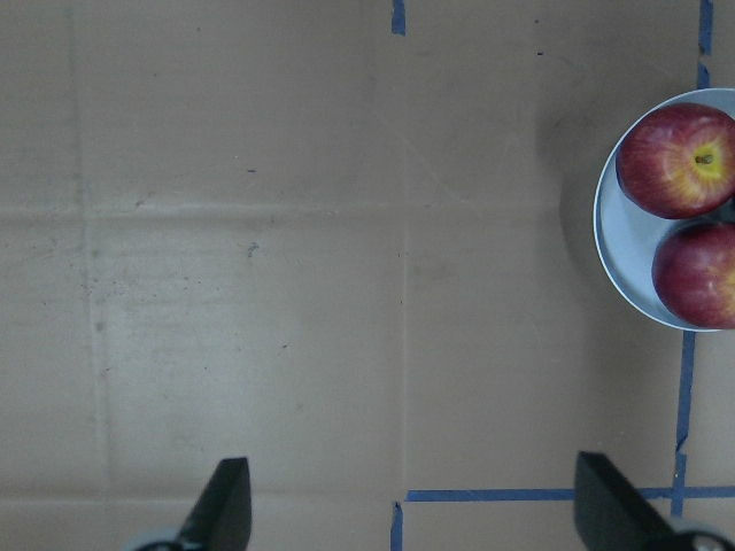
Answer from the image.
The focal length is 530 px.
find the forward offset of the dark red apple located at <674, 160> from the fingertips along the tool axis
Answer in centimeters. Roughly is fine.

20

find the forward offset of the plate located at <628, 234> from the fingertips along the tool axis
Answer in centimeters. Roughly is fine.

26

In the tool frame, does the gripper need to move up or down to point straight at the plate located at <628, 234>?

up

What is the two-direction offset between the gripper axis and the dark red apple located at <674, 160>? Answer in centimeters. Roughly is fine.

19 to the right, 11 up

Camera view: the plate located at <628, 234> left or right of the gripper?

right

